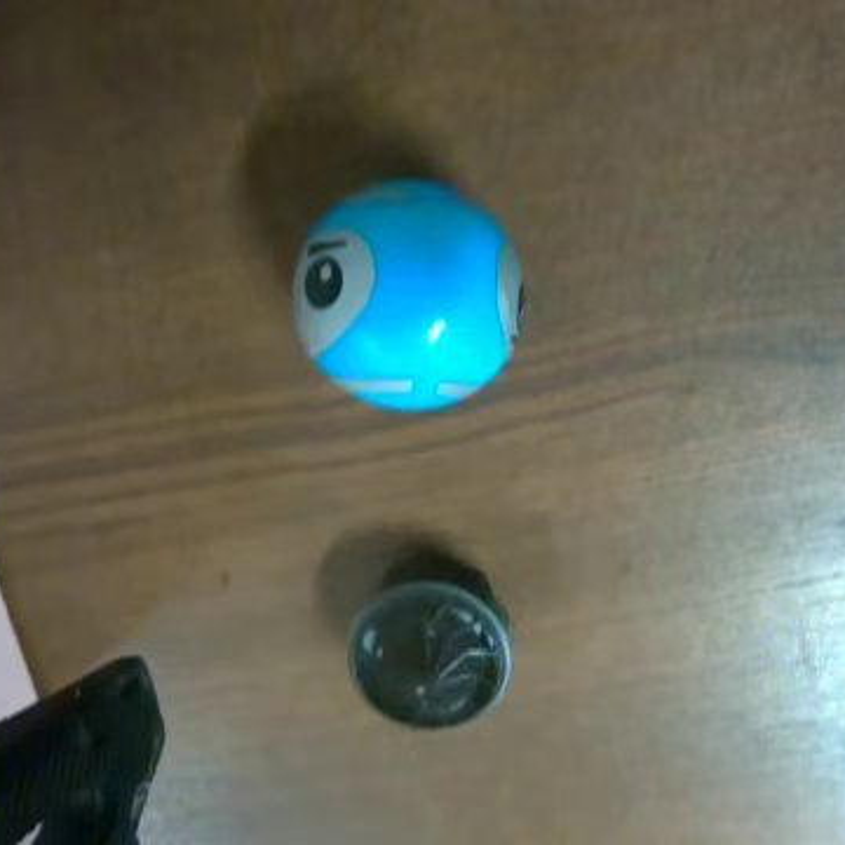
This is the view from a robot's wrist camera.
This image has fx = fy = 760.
Quick one: is the blue ball at (409,271) under 0.03 meters wide?
=> No
I want to know how far the blue ball at (409,271) is from the camera. Use metres. Roughly is fine. Digits only.
=> 0.18
